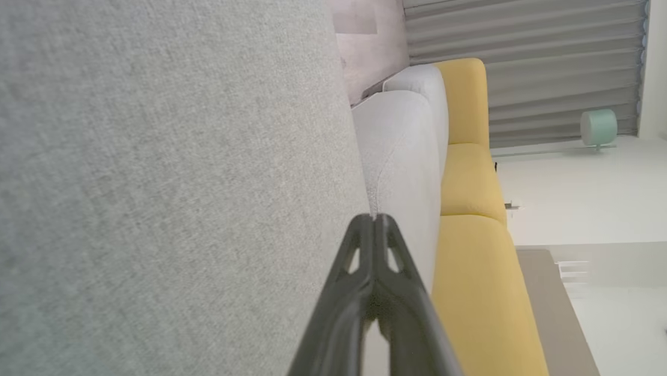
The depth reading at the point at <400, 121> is 1.02 m.
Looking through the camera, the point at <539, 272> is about 1.68 m away.
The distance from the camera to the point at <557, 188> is 2.44 m.
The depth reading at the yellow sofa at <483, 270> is 1.27 m.
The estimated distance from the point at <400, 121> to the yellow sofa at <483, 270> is 0.65 m.
